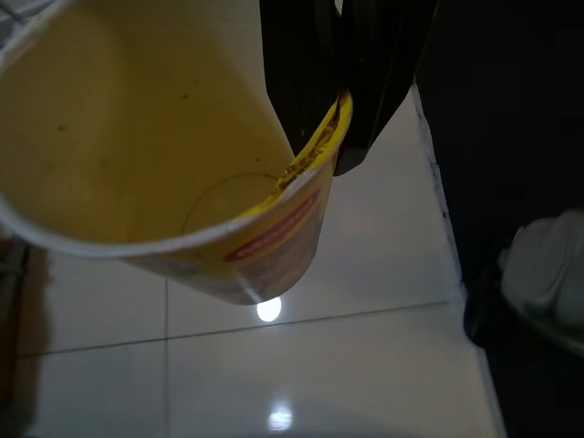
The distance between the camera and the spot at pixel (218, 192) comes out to 14.2 centimetres.
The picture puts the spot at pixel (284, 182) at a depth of 5.7 centimetres.
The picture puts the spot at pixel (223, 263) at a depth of 6.7 centimetres.
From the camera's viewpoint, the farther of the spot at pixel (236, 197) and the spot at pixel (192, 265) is the spot at pixel (236, 197).
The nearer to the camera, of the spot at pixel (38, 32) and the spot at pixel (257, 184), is the spot at pixel (38, 32).
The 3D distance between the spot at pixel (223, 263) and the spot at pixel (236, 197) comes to 7.8 centimetres.
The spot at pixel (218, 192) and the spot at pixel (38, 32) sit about 8.2 centimetres from each other.
